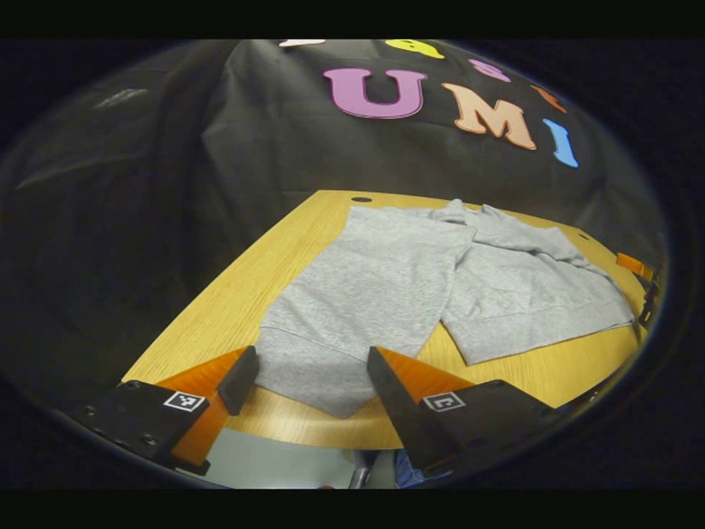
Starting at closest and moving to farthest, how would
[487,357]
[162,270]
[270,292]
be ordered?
[487,357], [270,292], [162,270]

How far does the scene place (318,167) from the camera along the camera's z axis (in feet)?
2.134

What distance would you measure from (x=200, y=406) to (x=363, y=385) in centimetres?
10.0

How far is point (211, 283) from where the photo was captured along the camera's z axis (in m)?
0.212

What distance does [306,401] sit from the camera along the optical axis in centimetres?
11.5

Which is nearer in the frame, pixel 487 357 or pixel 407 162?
pixel 487 357

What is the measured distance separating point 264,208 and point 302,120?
0.340 meters

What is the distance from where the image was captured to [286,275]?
23.8 cm

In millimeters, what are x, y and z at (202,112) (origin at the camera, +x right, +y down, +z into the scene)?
(-393, -497, 424)

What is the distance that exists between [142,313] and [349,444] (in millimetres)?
577

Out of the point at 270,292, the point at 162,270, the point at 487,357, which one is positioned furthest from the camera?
the point at 162,270

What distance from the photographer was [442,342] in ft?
0.564

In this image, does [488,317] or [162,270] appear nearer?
[488,317]

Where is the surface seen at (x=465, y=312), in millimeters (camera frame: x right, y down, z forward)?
(108, 49, 198)

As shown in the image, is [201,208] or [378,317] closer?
[378,317]

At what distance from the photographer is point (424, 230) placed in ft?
1.060

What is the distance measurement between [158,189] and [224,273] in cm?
39.5

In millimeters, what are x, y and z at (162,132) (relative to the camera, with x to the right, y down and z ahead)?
(-411, -354, 318)

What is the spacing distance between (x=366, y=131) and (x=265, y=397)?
71.7 cm

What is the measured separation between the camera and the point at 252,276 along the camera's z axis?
0.758ft

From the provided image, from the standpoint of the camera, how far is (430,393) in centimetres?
8.1

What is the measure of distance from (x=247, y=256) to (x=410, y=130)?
24.40 inches

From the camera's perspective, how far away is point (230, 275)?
9.03 inches
